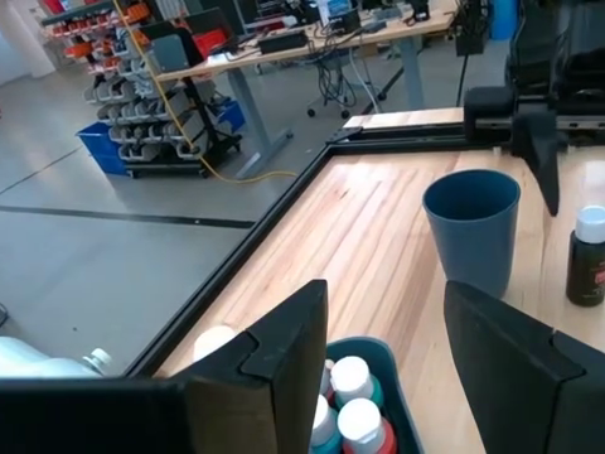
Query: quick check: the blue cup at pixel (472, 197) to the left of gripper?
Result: nope
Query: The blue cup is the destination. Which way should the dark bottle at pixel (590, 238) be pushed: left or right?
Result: left
